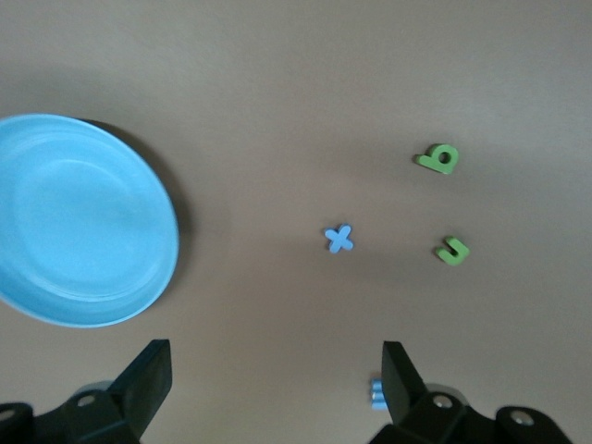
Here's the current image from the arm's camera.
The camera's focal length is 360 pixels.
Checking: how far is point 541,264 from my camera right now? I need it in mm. about 359 mm
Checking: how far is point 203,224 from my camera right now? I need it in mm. about 340 mm
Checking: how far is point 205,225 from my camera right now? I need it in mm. about 340 mm
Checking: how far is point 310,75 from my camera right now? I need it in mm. about 300 mm
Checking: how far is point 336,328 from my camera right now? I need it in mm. about 379 mm
